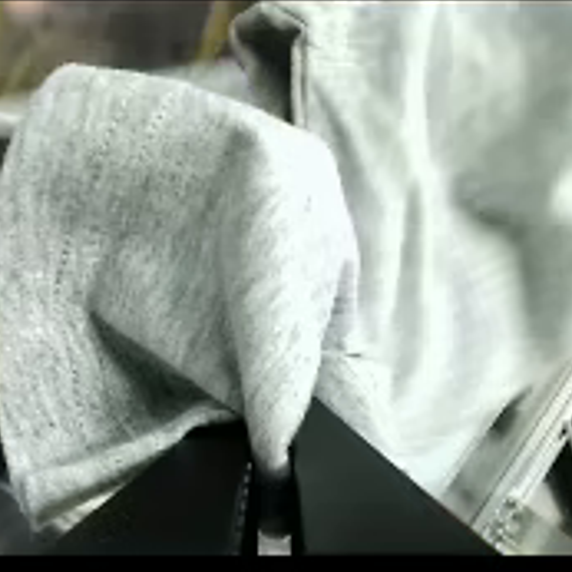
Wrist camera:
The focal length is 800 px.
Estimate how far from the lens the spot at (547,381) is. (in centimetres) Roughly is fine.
70

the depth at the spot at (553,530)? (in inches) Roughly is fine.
24

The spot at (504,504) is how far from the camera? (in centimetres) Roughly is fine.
63

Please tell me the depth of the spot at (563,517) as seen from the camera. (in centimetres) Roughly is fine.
71

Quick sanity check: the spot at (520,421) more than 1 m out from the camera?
no

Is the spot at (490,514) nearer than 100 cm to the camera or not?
yes

